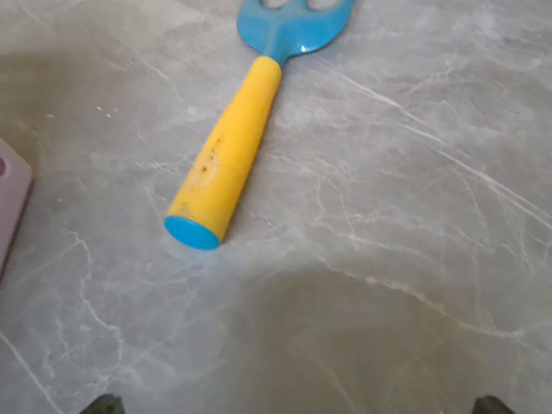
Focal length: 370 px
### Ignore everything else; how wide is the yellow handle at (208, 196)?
0.9 inches

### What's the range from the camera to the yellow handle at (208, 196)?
6.2 inches

